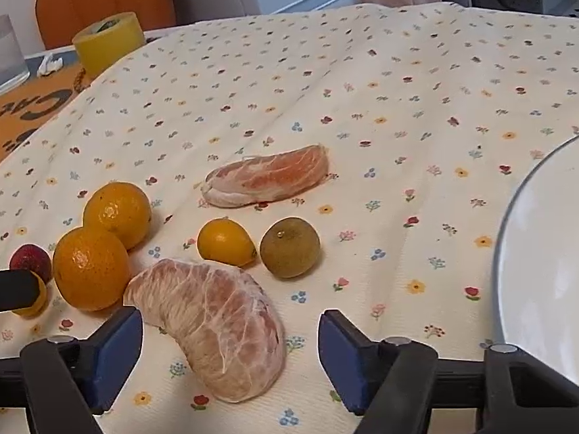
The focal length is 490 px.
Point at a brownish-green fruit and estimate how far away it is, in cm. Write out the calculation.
Location: (289, 248)
Edge pixels: (268, 270), (311, 227)
Apparent span = √((311 − 268)² + (270 − 227)²) = 61 px
Real span ≈ 2.7 cm
Distance from the camera = focal length × real span / apparent span = 490 × 2.7 / 61 = 21.7 cm
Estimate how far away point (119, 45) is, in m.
0.514
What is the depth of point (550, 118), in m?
0.250
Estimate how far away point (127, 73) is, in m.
0.460
